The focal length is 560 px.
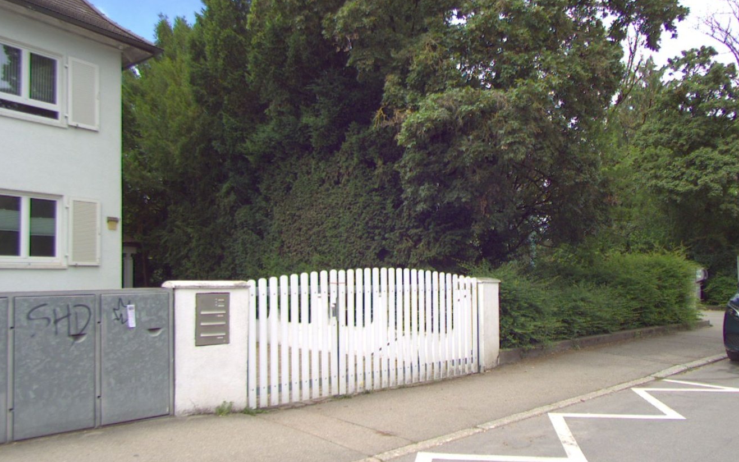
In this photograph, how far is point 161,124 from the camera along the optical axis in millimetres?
17049

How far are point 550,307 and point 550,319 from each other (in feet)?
0.61

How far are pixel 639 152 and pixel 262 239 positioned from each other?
1958 centimetres

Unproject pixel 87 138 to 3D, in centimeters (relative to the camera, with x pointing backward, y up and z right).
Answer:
(-1239, 194, -621)

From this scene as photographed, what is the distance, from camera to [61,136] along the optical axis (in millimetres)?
11973

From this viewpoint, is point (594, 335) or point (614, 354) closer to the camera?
point (614, 354)

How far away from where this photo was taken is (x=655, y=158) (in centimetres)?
2273

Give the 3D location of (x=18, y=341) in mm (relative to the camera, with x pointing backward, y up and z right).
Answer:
(-4654, -884, -2933)

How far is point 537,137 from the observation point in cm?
872

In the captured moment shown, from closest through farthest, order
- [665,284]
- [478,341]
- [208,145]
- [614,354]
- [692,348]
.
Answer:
[478,341] < [614,354] < [692,348] < [665,284] < [208,145]

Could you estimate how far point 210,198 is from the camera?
57.0ft

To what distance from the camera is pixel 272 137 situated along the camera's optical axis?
12.7 m

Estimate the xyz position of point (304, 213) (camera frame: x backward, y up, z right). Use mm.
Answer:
(-12441, 369, -1455)

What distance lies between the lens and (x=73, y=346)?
4910 mm

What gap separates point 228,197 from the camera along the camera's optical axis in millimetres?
15836

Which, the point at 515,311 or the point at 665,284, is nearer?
the point at 515,311

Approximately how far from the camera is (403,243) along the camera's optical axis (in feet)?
33.9

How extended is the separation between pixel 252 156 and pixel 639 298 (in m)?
9.40

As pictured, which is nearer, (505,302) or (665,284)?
(505,302)

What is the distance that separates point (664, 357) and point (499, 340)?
2.72 metres

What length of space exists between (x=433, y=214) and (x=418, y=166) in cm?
113

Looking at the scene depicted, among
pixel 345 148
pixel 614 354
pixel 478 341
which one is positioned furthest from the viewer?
pixel 345 148

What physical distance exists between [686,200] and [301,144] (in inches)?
564
